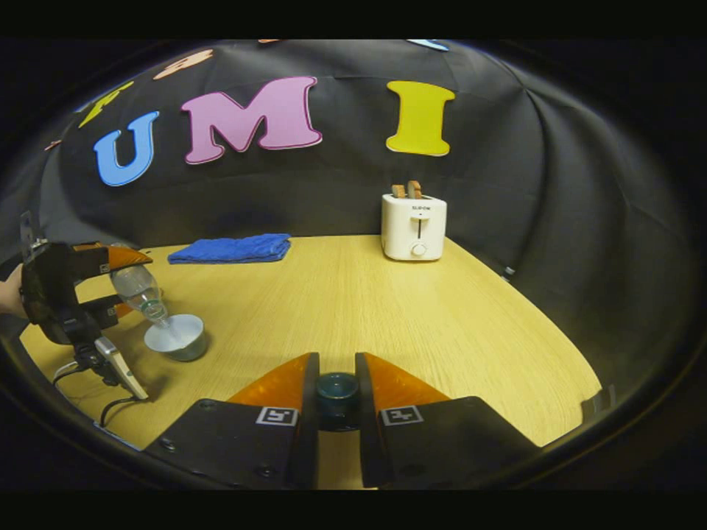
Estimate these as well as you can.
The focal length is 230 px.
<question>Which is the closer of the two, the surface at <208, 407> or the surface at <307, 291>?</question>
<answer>the surface at <208, 407></answer>
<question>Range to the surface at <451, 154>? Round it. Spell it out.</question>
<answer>forty-five centimetres</answer>
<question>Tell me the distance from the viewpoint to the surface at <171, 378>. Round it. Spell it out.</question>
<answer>fifteen centimetres</answer>
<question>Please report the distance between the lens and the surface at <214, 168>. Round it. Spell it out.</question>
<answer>forty-three centimetres</answer>
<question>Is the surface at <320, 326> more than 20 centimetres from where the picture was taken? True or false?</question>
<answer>true</answer>
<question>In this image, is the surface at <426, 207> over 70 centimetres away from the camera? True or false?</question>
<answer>false</answer>
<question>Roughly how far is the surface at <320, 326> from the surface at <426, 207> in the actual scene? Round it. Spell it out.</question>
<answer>thirty centimetres</answer>
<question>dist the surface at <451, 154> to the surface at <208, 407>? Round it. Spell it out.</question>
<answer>sixty-four centimetres</answer>
